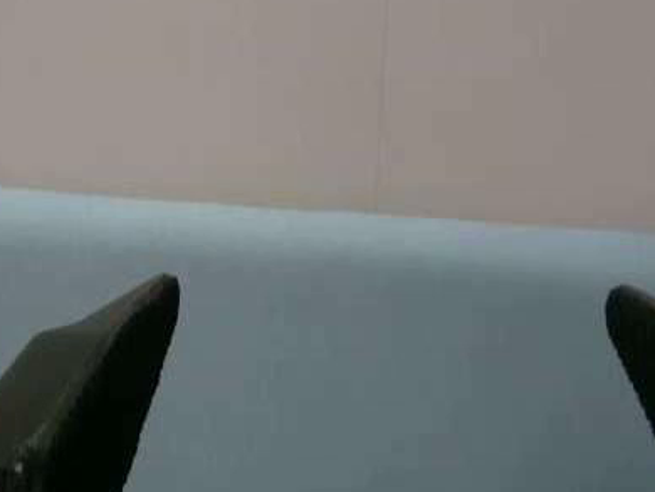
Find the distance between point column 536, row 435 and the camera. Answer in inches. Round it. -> 14 inches.
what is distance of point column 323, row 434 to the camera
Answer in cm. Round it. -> 35 centimetres.
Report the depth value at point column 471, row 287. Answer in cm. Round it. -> 34 centimetres.
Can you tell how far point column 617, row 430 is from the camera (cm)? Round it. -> 34 centimetres.
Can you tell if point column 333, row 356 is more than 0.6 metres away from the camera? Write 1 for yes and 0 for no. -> 0
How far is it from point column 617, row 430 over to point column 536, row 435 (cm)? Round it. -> 5 centimetres.
